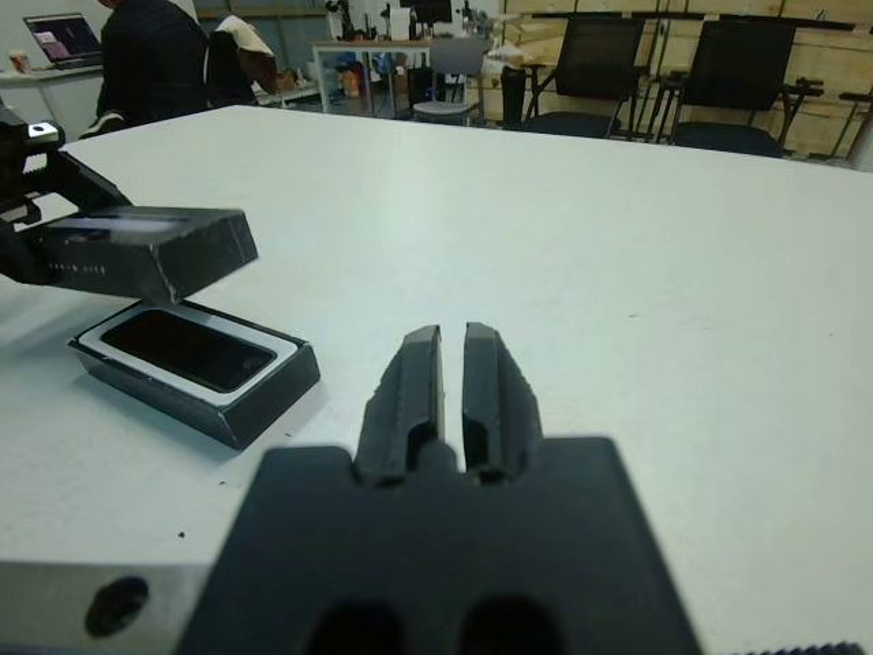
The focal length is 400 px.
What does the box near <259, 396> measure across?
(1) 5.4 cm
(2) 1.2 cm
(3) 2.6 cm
(1) 5.4 cm
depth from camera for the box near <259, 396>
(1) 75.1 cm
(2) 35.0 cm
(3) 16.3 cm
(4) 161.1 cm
(3) 16.3 cm
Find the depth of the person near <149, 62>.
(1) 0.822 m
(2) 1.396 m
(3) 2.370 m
(2) 1.396 m
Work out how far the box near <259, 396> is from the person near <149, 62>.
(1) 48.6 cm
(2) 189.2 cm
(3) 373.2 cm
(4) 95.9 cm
(2) 189.2 cm
